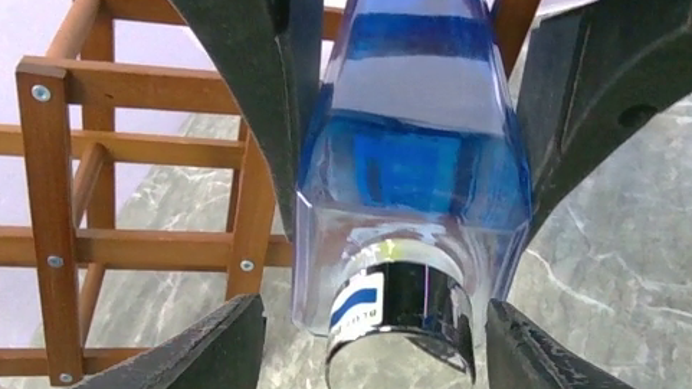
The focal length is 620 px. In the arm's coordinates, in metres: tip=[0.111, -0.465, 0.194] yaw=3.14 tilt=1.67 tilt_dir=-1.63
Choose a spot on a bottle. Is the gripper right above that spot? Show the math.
Bottle: pixel (412, 190)
Going straight down, the gripper lands at: (374, 311)
Error right in the image ≈ 0.017 m
Error up in the image ≈ 0.024 m
Image right, in the arm's axes = (cos(yaw), sin(yaw)) = (cos(3.14), sin(3.14)) = (-1.000, 0.002)
Image up, in the arm's axes = (-sin(yaw), cos(yaw)) = (-0.002, -1.000)
Move = error right × image right + error up × image up = 0.017 × (-1.000, 0.002) + 0.024 × (-0.002, -1.000) = (-0.017, -0.024) m
Target = tip + move = (0.111, -0.465) + (-0.017, -0.024) = (0.094, -0.489) m
Length of the move = √((-0.017)² + (-0.024)²) = 0.029 m
Lined up (within 0.02 m)? 0.029 ≥ 0.02, so no
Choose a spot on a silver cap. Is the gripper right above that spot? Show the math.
Silver cap: pixel (399, 360)
Going straight down, the gripper lands at: (374, 311)
Error right in the image ≈ 0.008 m
Error up in the image ≈ -0.018 m
Image right, in the arm's axes = (cos(yaw), sin(yaw)) = (cos(3.14), sin(3.14)) = (-1.000, 0.002)
Image up, in the arm's axes = (-sin(yaw), cos(yaw)) = (-0.002, -1.000)
Move = error right × image right + error up × image up = 0.008 × (-1.000, 0.002) + (-0.018) × (-0.002, -1.000) = (-0.008, 0.018) m
Target = tip + move = (0.111, -0.465) + (-0.008, 0.018) = (0.103, -0.447) m
Length of the move = √((-0.008)² + 0.018²) = 0.01970 m
Lined up (within 0.02 m)? 0.01970 < 0.02, so yes
